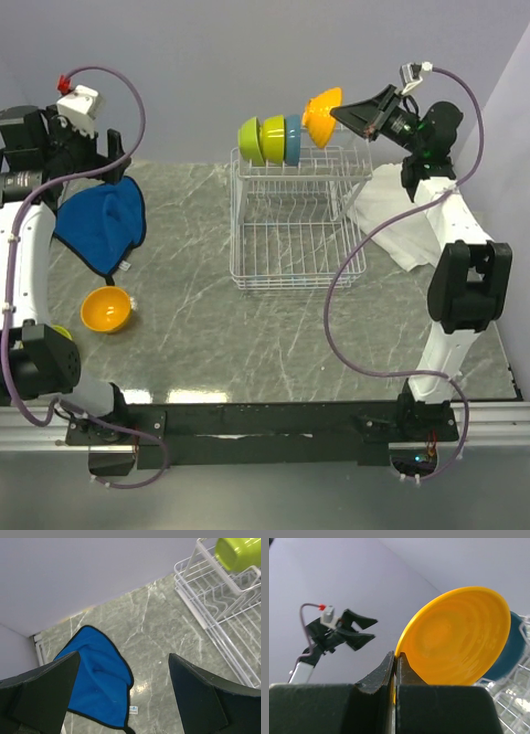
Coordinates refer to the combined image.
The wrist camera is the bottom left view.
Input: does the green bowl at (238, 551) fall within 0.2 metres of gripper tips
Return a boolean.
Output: False
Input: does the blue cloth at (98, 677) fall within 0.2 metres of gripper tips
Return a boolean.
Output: False
